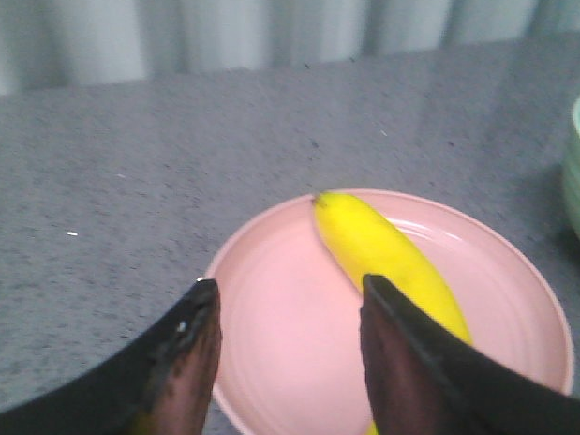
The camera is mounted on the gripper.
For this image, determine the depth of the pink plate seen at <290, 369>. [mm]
Somewhere near 253 mm.
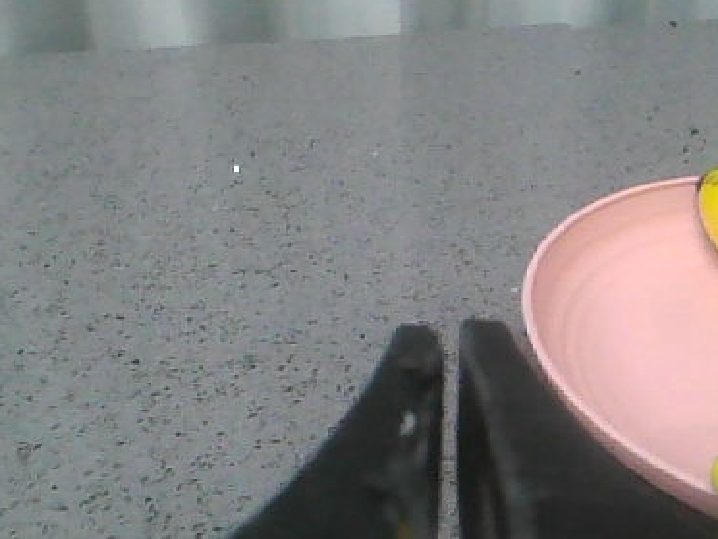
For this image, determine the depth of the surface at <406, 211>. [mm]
Somewhere near 448 mm.
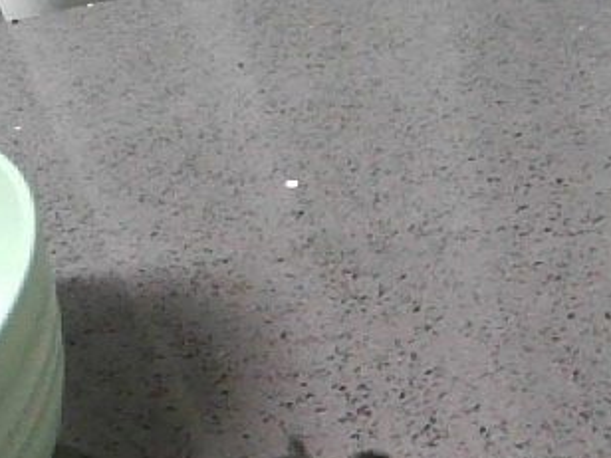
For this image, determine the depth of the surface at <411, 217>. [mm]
Somewhere near 373 mm.
